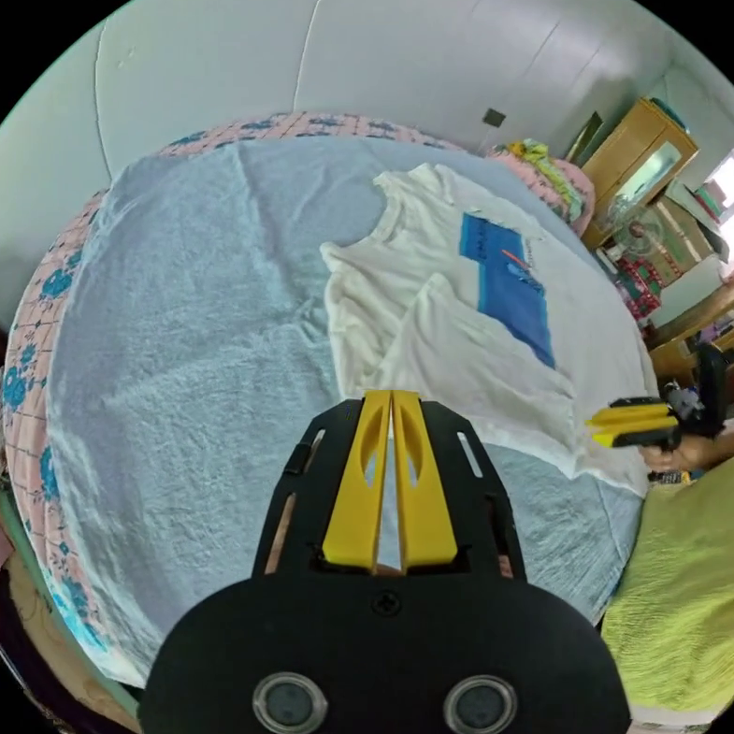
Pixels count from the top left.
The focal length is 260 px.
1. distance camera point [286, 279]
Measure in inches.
roughly 13.5 in
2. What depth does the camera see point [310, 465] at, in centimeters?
roughly 8.0 cm
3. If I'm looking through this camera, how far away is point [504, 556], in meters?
roughly 0.052 m
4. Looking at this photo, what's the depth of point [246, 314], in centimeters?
roughly 30.7 cm
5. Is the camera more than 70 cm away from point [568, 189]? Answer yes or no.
yes
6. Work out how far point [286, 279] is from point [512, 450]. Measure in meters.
roughly 0.378 m
